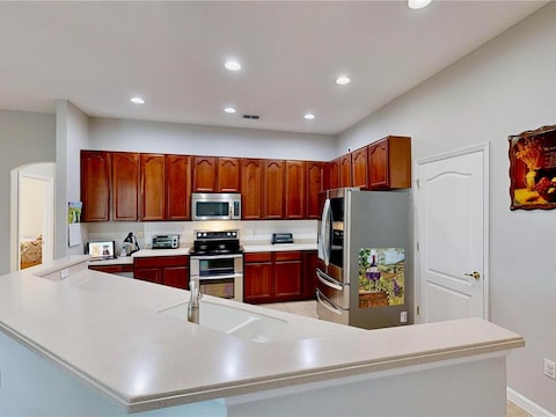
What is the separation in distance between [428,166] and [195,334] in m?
2.96

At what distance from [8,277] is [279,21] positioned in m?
2.56

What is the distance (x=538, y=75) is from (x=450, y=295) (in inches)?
76.7

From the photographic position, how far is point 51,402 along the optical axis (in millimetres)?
1527

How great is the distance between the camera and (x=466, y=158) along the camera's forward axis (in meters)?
2.67

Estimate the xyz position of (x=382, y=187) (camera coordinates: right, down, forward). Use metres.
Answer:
(1.24, -0.25, 3.55)

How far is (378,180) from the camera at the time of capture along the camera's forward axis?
141 inches

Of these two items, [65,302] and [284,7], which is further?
[284,7]

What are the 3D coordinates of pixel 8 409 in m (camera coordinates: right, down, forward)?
(-1.57, 1.17, 1.88)

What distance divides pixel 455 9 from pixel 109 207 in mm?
4592

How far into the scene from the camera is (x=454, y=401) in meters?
1.03

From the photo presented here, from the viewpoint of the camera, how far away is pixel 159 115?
453 cm

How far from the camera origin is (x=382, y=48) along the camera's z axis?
256 cm

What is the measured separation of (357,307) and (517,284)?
1.58 meters

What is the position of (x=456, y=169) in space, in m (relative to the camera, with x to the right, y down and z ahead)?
(1.68, -0.36, 2.78)

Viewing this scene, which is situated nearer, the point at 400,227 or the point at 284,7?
the point at 284,7

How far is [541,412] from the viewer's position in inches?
80.1

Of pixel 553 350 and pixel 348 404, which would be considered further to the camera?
pixel 553 350

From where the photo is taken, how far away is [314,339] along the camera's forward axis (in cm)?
100

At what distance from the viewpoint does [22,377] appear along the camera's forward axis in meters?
1.76

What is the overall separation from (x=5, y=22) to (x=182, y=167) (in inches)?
101

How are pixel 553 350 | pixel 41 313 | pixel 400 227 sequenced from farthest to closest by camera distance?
pixel 400 227, pixel 553 350, pixel 41 313

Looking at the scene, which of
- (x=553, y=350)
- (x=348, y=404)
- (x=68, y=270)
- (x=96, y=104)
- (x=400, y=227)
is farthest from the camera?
(x=96, y=104)
